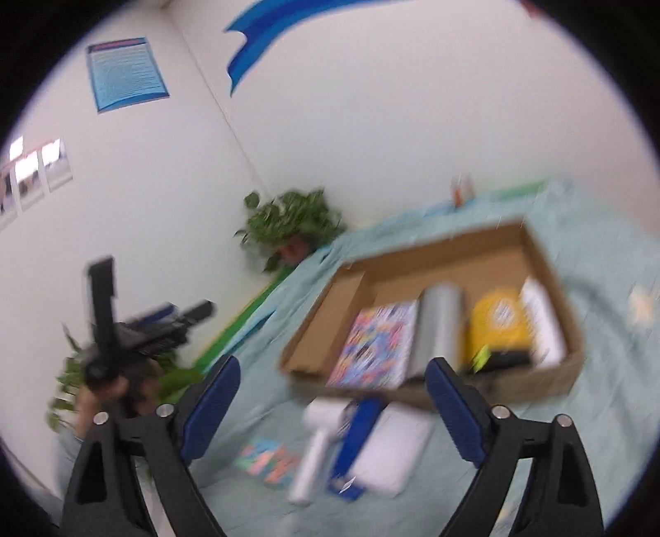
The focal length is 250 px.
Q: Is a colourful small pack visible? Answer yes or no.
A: Yes.
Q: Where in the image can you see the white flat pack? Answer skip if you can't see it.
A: (392, 450)
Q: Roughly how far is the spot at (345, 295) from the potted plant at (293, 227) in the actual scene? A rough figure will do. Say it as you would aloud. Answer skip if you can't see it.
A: Five hundred eighty-nine millimetres.
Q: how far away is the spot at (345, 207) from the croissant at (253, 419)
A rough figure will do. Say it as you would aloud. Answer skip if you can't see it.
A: skip
